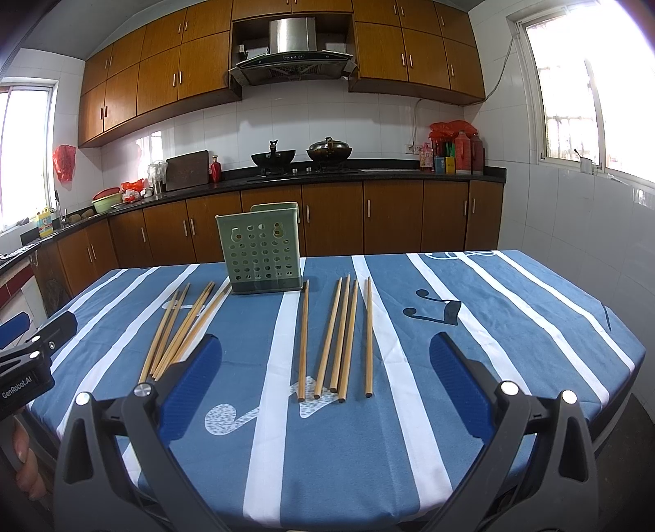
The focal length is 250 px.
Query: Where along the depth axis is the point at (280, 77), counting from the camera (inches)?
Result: about 60.4 in
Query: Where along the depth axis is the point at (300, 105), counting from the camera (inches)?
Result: about 68.0 in
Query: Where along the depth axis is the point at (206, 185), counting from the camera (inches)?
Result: about 64.5 in
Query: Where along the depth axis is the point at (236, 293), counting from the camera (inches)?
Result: about 16.6 in
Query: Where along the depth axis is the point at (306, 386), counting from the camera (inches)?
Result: about 9.4 in
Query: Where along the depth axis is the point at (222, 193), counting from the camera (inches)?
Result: about 55.6 in
